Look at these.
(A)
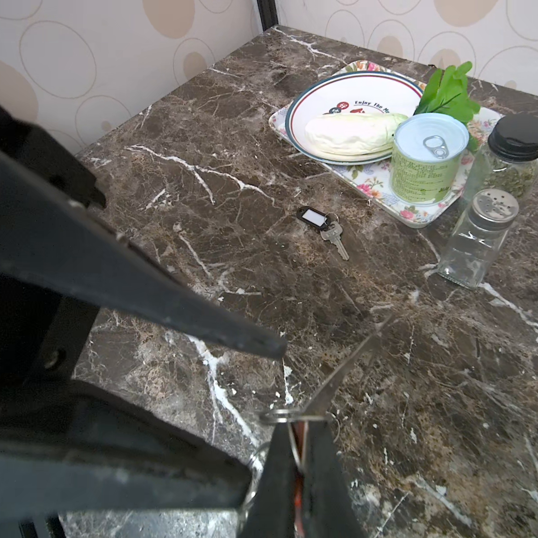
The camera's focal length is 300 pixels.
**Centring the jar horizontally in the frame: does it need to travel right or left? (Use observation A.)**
left

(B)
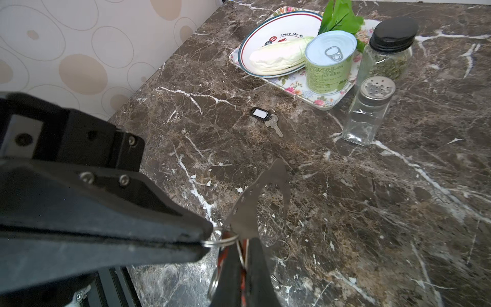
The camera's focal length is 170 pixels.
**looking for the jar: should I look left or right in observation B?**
right

